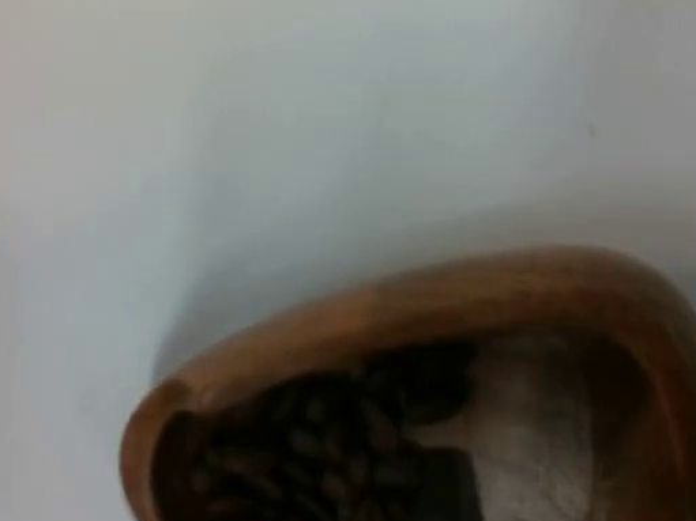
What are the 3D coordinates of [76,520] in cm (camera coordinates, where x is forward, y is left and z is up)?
(16.5, 5.4, -5.2)

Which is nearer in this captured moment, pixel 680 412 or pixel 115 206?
pixel 680 412

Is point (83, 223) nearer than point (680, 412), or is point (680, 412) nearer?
point (680, 412)

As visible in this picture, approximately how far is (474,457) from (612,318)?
0.116ft

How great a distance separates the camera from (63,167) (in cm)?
15.6

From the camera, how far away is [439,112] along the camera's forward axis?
14.3cm

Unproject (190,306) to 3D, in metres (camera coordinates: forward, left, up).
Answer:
(0.155, 0.030, -0.009)

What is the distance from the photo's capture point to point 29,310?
16.1 cm

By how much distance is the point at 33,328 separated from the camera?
0.161 metres

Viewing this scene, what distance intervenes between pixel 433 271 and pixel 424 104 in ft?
0.096

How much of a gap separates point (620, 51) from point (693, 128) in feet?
0.057

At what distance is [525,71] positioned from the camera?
139 millimetres

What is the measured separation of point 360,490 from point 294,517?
0.52 inches

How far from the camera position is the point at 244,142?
0.149 metres

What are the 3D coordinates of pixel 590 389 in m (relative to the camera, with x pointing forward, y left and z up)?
(0.137, -0.040, -0.021)

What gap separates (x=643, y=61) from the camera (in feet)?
0.446

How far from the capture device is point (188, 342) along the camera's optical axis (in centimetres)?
15.6

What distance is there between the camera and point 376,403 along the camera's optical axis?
0.459ft

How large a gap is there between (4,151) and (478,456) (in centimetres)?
10.3

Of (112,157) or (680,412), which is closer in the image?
(680,412)
